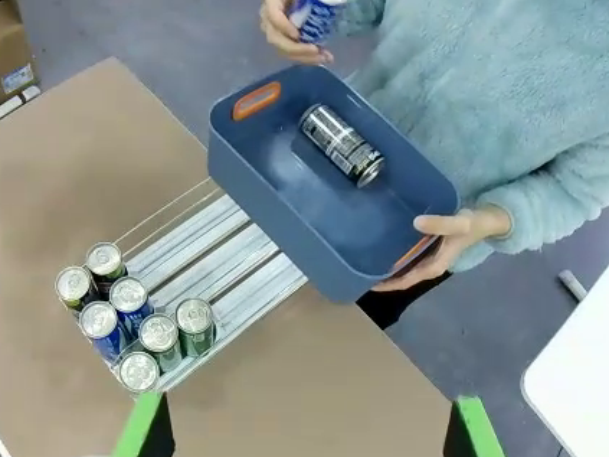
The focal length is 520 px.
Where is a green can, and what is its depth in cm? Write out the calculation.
Pixel: (193, 312)
Opposite edges: (178, 331), (213, 322)
Size in pixels = √((213 - 178)² + (331 - 322)²) = 36 px
Real size ≈ 4.8 cm
Depth = focal length · real size / size in pixels = 520 · 4.8 / 36 = 69.3 cm
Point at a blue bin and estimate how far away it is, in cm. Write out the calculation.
Pixel: (347, 235)
Opposite edges: (244, 88), (409, 263)
Size in pixels = √((409 - 244)² + (263 - 88)²) = 241 px
Real size ≈ 30.5 cm
Depth = focal length · real size / size in pixels = 520 · 30.5 / 241 = 65.8 cm
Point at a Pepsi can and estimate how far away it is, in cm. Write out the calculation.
Pixel: (130, 300)
Opposite edges: (119, 280), (142, 322)
Size in pixels = √((142 - 119)² + (322 - 280)²) = 48 px
Real size ≈ 6.5 cm
Depth = focal length · real size / size in pixels = 520 · 6.5 / 48 = 70.4 cm
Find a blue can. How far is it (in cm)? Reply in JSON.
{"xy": [101, 326], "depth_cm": 64.4}
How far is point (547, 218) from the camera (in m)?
0.662
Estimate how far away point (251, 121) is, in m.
0.688
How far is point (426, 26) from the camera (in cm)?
62.4
